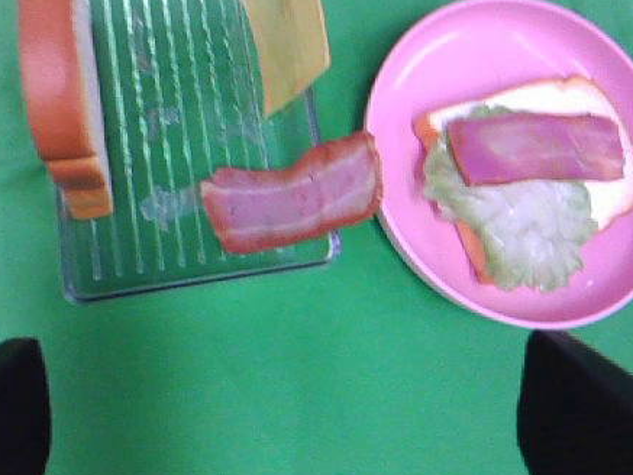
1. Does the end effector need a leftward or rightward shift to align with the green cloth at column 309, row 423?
right
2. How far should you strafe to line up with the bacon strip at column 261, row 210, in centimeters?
About 0.8 centimeters left.
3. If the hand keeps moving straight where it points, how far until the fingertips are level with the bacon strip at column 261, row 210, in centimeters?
Still 25.6 centimeters.
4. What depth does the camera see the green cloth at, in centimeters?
Depth: 38.5 centimeters.
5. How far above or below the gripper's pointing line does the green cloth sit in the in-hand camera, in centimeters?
It's 17.8 centimeters down.
